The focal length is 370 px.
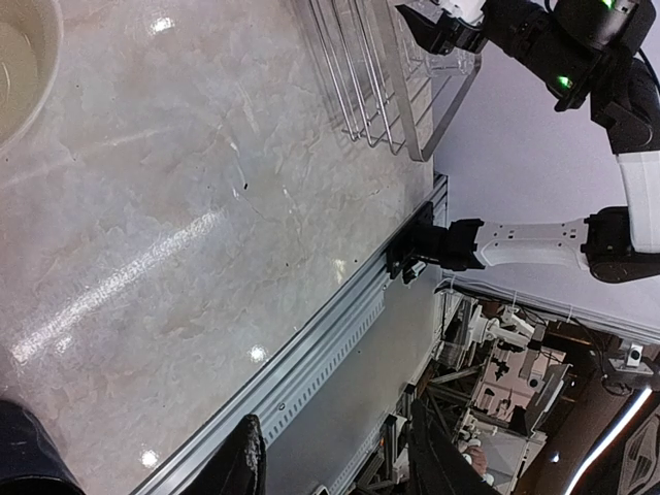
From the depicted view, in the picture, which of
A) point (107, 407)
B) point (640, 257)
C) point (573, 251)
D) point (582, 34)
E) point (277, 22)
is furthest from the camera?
point (573, 251)

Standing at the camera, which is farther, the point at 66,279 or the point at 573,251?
the point at 573,251

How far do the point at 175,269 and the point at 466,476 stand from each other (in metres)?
0.27

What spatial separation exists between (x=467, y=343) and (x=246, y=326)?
1335 millimetres

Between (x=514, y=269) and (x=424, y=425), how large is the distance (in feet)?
2.79

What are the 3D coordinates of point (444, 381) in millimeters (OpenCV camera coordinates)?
(1301, 1522, 3854)

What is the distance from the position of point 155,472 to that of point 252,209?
28.5cm

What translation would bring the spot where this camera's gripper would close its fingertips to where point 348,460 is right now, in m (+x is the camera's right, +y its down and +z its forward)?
(0.036, 0.421, 0.622)

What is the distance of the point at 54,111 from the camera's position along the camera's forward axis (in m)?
0.17

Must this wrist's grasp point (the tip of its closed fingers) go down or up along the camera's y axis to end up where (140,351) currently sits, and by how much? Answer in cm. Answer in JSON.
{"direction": "down", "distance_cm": 3.4}

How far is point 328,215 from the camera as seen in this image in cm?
44.7

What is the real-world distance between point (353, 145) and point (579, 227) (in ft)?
1.13

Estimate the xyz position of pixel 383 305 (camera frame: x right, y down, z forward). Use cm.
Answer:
(9.3, 10.4, 64.6)

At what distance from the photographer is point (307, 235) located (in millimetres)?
420

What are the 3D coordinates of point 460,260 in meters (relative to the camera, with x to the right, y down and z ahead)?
(0.222, 0.021, 0.600)

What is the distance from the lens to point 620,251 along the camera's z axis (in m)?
0.36

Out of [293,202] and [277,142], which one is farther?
[293,202]

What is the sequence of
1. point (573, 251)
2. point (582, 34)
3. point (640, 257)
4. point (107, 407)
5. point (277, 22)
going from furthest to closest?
1. point (573, 251)
2. point (640, 257)
3. point (277, 22)
4. point (107, 407)
5. point (582, 34)

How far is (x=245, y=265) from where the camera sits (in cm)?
34.8

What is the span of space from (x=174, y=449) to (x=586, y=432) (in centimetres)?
447.9

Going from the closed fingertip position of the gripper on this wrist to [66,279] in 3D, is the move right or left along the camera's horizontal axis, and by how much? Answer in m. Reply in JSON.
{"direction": "left", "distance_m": 0.180}

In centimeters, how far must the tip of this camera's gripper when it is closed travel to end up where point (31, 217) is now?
21.6

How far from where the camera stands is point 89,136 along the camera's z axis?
194 millimetres

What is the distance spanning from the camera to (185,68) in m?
0.24

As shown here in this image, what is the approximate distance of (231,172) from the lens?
1.007ft

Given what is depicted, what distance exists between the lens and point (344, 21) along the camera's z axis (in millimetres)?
380

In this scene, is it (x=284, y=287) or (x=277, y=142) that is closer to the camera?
(x=277, y=142)
